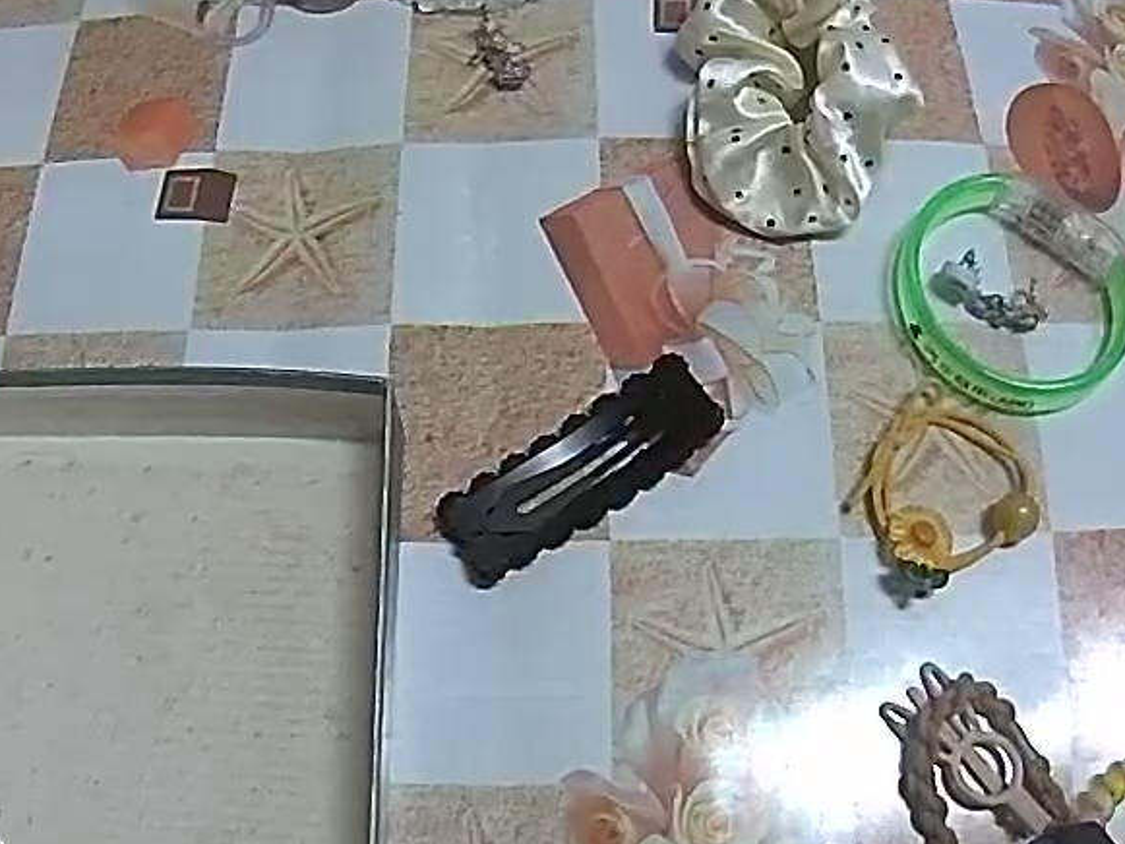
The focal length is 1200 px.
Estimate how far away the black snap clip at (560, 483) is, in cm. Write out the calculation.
True size ≈ 8.3 cm
Edge pixels: (454, 553), (707, 388)
Size in the image = √((707 - 454)² + (553 - 388)²) = 302 px
Distance = focal length · true size / size in the image = 1200 · 8.3 / 302 = 33.0 cm
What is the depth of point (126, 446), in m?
0.338
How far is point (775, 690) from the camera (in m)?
0.309
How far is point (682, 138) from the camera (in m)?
0.368
